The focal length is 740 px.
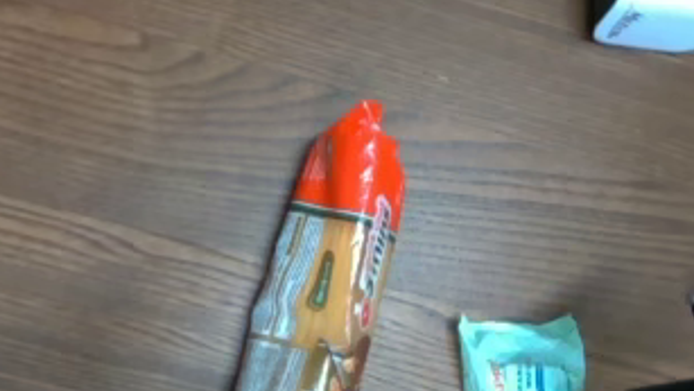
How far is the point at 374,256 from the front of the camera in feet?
1.372

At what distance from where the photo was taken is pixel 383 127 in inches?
19.14

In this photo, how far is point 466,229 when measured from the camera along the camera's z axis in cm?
48.2

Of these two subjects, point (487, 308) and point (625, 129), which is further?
point (625, 129)

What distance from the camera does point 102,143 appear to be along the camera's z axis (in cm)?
45.1

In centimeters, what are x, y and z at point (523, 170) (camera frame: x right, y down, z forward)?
(12.0, -1.7, 49.8)

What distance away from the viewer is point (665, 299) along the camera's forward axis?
1.631 ft

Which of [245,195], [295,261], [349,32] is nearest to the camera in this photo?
[295,261]

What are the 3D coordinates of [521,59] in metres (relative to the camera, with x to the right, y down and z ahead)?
(0.123, -0.096, 0.515)

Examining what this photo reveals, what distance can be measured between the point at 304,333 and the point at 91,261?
5.39 inches

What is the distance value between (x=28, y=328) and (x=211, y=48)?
203 millimetres

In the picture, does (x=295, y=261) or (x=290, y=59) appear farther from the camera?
(x=290, y=59)

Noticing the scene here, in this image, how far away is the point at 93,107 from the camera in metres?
0.455

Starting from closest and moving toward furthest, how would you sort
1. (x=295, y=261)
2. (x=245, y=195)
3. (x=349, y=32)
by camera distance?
(x=295, y=261) → (x=245, y=195) → (x=349, y=32)

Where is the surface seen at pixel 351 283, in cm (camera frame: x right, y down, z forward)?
(0.3, 4.8, 40.7)

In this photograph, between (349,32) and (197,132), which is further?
(349,32)

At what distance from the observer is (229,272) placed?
0.449 metres

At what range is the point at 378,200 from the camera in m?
0.422

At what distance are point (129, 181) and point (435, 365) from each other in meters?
0.220

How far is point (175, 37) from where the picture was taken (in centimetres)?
47.3

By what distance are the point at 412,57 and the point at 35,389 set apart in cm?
31.2

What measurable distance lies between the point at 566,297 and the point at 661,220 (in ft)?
0.303

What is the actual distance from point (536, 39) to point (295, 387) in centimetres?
29.7
